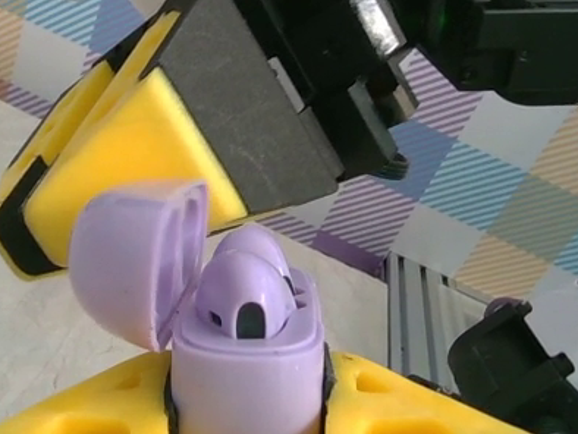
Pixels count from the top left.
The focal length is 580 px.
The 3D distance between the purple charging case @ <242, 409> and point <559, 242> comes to 71.0cm.
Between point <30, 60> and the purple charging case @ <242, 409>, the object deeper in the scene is point <30, 60>.
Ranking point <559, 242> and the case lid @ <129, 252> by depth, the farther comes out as point <559, 242>.
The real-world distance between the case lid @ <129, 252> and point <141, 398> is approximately 1.9cm.
